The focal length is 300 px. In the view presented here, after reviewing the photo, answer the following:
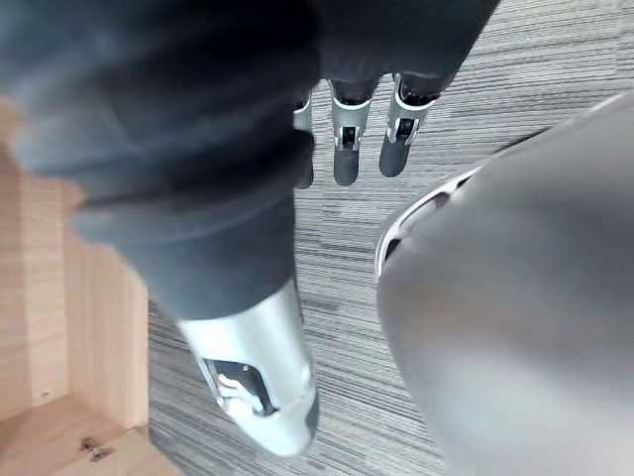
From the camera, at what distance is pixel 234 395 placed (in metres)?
0.065

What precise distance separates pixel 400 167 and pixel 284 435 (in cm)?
16.2

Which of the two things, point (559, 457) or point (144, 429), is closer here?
point (559, 457)

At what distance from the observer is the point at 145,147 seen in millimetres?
40

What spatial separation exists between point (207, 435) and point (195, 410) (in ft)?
0.248

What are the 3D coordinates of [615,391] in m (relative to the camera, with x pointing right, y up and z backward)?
(0.106, -0.049, -0.101)

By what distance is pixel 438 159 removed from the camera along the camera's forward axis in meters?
0.536

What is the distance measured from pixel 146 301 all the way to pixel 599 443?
0.973 metres

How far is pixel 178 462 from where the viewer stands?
88.8 centimetres

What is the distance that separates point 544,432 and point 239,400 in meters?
0.120

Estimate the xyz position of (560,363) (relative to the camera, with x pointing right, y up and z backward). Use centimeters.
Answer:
(9.5, -4.3, -11.3)

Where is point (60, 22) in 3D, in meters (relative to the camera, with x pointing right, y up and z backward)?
(-0.028, 0.026, -0.034)

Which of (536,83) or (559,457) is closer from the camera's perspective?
(559,457)

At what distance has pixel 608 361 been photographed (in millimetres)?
105

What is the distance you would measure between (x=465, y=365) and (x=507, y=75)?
1.787 feet

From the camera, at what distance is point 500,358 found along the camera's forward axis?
0.126 meters

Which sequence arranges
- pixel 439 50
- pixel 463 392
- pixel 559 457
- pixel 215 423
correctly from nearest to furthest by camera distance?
pixel 439 50 < pixel 559 457 < pixel 463 392 < pixel 215 423

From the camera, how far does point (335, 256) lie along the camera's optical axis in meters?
0.632

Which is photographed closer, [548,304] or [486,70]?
[548,304]

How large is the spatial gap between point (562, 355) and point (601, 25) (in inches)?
23.62

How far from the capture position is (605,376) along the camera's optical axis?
104mm

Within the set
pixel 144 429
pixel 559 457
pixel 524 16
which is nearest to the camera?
pixel 559 457

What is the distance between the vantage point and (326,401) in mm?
663
